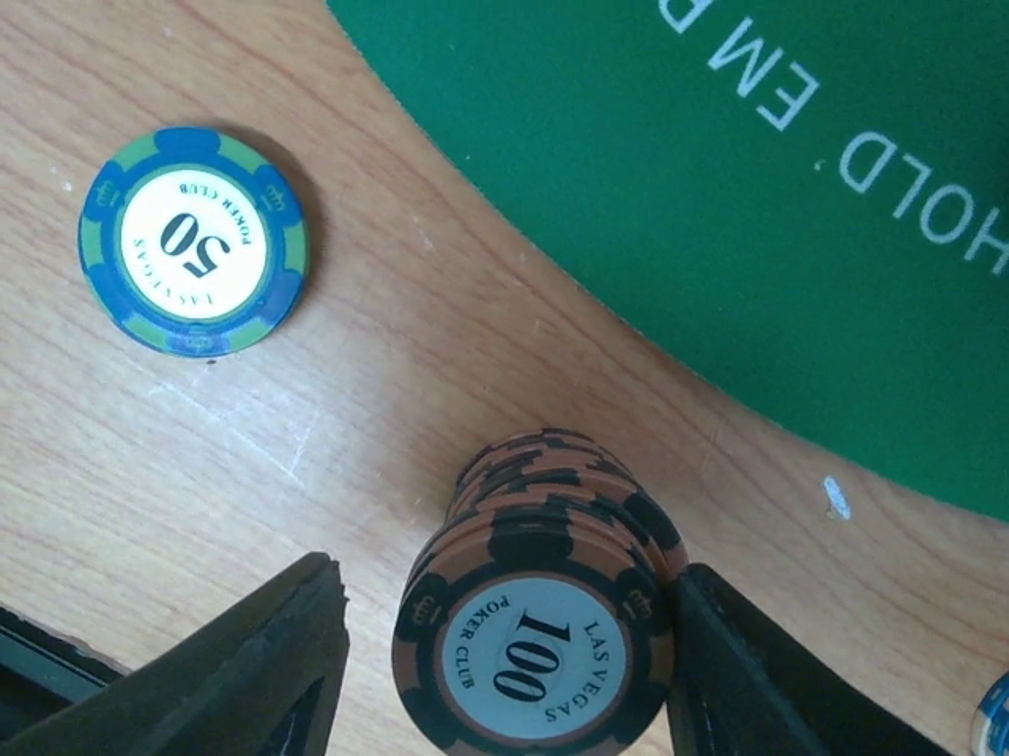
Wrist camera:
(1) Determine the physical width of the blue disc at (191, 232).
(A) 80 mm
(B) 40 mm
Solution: B
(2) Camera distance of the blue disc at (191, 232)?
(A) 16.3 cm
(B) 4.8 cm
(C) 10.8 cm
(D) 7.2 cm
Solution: C
